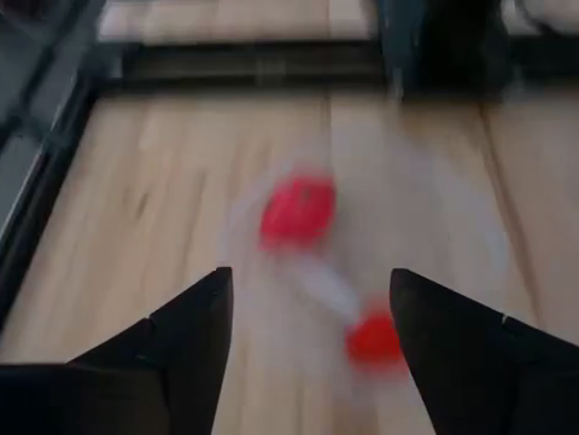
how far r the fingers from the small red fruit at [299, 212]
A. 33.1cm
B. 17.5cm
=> B. 17.5cm
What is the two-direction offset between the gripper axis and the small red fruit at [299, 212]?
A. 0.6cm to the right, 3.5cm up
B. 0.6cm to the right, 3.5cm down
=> B. 0.6cm to the right, 3.5cm down
